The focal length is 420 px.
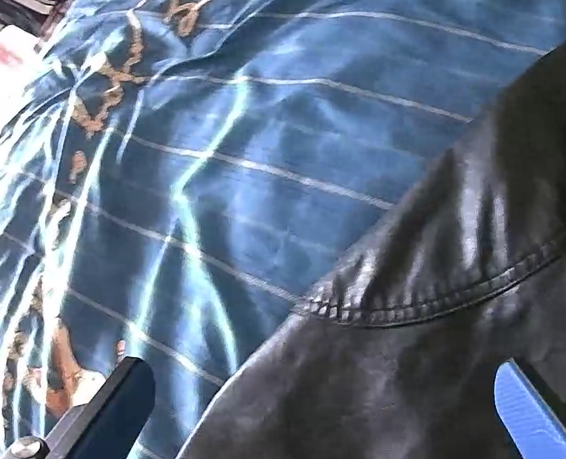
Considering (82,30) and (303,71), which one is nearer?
(303,71)

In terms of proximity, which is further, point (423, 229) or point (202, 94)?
point (202, 94)

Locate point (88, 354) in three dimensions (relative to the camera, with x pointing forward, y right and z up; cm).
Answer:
(27.3, -14.5, -9.0)

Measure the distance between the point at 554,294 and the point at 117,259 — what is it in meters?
0.273

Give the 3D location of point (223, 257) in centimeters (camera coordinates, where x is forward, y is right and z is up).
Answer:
(24.8, -3.6, -1.6)

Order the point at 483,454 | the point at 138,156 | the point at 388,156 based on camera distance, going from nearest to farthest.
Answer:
1. the point at 483,454
2. the point at 388,156
3. the point at 138,156

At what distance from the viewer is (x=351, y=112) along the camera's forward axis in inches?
9.47

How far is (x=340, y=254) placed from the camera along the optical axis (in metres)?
0.218

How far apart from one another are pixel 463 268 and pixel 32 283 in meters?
0.333

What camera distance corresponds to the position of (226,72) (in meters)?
0.295

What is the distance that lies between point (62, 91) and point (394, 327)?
390mm

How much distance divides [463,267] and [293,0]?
0.241 metres

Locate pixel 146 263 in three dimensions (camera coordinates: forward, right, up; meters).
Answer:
(0.273, -0.093, -0.023)

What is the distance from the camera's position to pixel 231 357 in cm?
22.5

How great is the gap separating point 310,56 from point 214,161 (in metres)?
0.096

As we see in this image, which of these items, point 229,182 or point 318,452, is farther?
point 229,182

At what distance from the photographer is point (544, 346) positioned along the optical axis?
155mm

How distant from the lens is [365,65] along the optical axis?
247mm

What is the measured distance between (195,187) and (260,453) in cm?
17.0

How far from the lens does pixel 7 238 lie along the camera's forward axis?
0.351 metres

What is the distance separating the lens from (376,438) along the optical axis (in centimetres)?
17.1

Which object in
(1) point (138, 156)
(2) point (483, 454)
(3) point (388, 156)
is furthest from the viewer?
(1) point (138, 156)

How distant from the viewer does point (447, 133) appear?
8.48 inches
